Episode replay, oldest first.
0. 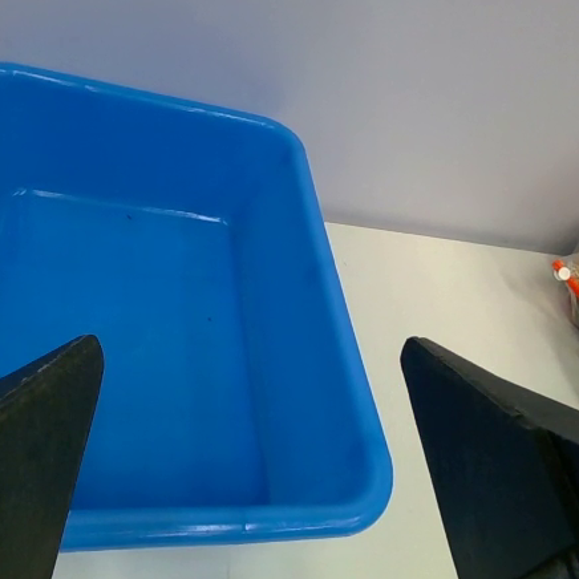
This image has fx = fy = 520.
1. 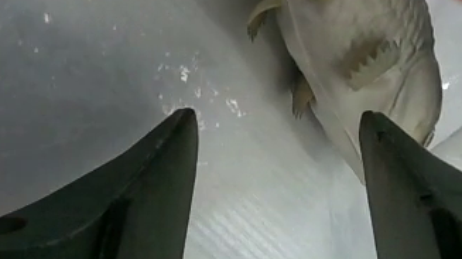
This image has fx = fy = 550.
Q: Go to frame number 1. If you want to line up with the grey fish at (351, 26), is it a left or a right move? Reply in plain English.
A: The grey fish at (351, 26)? right.
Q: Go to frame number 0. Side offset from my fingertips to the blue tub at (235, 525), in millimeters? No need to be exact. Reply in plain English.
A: Something like 12 millimeters to the left.
